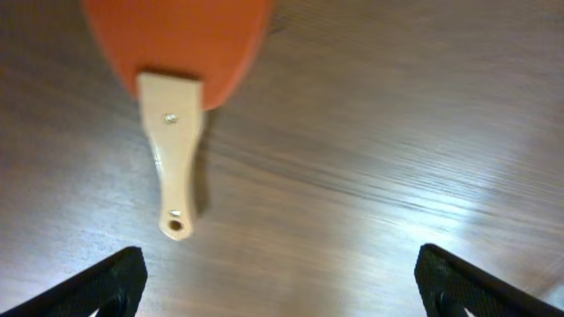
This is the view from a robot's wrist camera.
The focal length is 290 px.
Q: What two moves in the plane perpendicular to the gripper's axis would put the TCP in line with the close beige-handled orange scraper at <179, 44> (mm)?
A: left 54 mm / up 61 mm
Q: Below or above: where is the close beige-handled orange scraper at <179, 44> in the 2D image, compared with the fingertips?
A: above
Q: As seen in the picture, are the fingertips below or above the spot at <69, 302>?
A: above
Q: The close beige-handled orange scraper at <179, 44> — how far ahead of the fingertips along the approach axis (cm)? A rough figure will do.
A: roughly 9 cm
